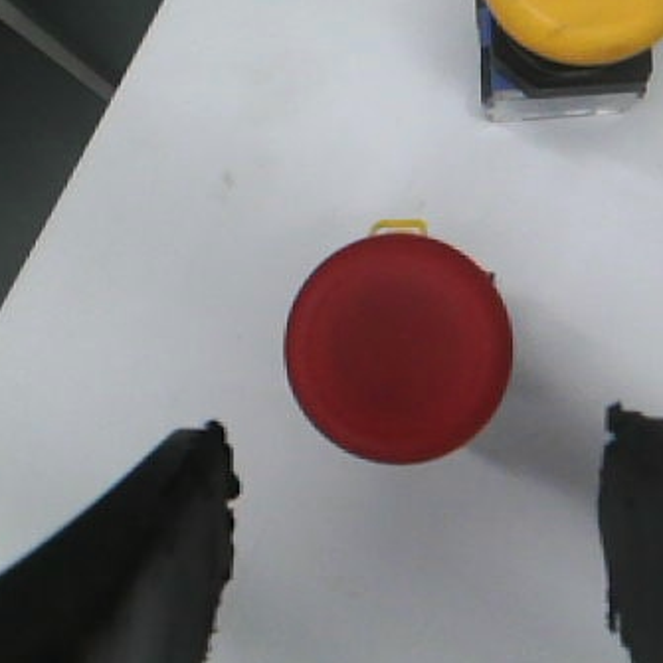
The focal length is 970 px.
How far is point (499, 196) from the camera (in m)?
0.235
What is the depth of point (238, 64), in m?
0.240
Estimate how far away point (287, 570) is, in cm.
23.2
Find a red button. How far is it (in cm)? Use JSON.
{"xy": [400, 335], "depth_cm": 15.9}
